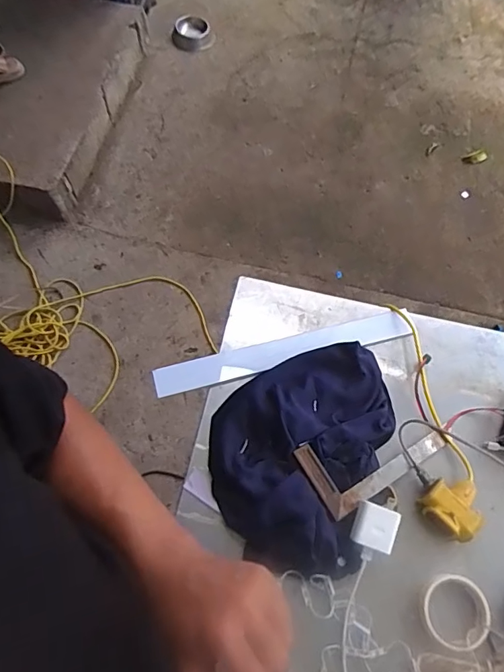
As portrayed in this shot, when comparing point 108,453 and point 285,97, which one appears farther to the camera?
point 285,97

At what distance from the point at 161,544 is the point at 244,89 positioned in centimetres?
240.1

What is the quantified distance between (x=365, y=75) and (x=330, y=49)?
0.270 m

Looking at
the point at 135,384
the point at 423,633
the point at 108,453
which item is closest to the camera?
the point at 108,453

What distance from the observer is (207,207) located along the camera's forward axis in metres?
2.047

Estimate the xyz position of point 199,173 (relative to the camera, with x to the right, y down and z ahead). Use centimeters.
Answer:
(-23.0, -71.7, 213.4)

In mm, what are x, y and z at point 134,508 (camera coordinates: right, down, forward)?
(-101, 149, 419)

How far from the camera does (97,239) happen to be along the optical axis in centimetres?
193.6

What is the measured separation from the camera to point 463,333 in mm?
860

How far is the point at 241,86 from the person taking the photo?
237.6cm

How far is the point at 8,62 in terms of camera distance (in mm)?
2210

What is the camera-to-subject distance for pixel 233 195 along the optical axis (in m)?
2.096

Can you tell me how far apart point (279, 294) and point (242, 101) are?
5.944ft

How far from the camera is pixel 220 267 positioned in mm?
1889

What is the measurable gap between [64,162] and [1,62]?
2.512ft

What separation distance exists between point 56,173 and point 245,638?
1.904 meters

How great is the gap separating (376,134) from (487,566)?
1.931 meters

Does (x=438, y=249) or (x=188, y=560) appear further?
(x=438, y=249)

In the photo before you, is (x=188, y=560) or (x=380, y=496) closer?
(x=188, y=560)

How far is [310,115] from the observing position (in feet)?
7.449

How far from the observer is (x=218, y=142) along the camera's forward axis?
2211mm

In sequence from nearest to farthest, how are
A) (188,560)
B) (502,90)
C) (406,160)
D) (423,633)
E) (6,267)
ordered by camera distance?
1. (188,560)
2. (423,633)
3. (6,267)
4. (406,160)
5. (502,90)

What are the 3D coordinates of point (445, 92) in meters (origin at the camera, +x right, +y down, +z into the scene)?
(0.931, -1.169, 2.305)
